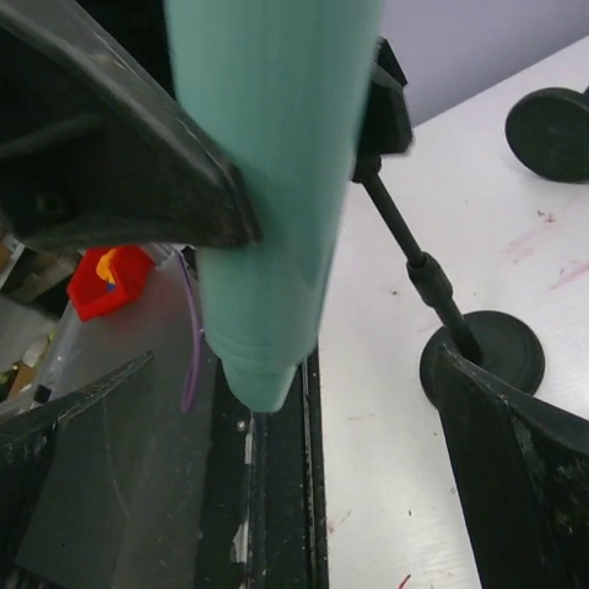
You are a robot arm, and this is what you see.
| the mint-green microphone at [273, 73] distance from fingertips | 3.7 in |
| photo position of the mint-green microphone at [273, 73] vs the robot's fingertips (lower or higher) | higher |
